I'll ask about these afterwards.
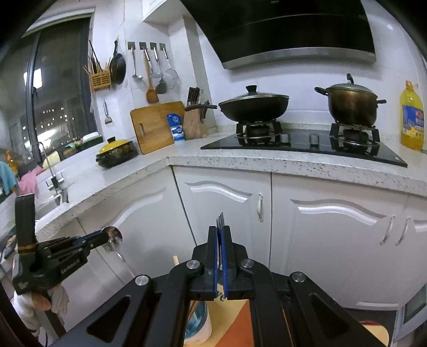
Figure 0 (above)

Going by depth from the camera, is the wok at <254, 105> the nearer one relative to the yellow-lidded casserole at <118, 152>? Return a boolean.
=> true
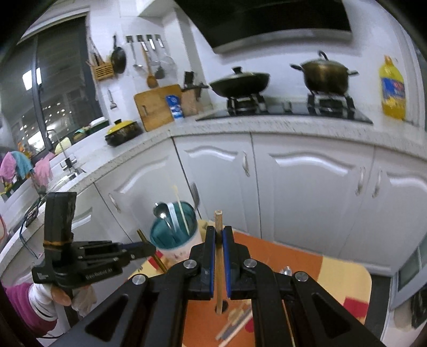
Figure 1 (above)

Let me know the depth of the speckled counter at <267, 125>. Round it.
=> 49 cm
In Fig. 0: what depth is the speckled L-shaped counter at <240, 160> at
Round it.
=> 48 cm
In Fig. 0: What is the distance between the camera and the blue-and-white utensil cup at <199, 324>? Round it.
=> 20 cm
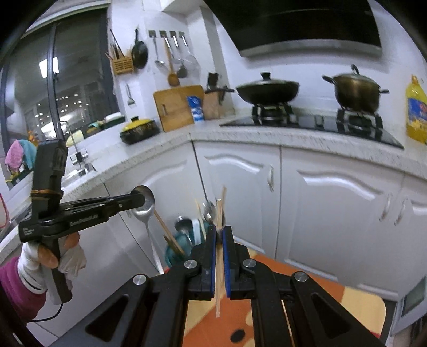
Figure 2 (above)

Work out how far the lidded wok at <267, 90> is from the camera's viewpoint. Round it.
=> 59 cm
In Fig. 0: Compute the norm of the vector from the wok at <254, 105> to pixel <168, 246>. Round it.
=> 76 cm
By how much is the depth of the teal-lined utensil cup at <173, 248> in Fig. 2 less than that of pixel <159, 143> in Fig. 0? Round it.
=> 60 cm
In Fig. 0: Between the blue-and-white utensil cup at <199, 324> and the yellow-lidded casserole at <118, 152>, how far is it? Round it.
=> 88 cm
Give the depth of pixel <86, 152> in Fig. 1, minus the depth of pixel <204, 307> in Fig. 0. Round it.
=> 67 cm
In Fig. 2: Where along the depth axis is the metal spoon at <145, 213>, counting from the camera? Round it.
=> 22 cm
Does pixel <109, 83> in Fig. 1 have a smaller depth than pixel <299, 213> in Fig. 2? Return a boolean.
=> false
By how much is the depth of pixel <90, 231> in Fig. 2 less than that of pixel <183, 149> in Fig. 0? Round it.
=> 24 cm
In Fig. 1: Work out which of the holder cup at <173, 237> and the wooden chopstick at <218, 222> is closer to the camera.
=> the wooden chopstick
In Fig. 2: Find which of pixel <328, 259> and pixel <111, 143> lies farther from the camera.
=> pixel <111, 143>
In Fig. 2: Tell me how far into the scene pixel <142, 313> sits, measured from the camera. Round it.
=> 5 cm
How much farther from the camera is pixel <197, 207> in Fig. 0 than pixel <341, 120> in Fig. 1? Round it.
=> 40 cm
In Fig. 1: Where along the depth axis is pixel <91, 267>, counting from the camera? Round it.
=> 12 cm
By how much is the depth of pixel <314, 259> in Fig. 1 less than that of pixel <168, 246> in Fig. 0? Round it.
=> 46 cm
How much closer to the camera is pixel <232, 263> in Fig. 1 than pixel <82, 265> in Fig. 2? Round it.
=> 9 cm
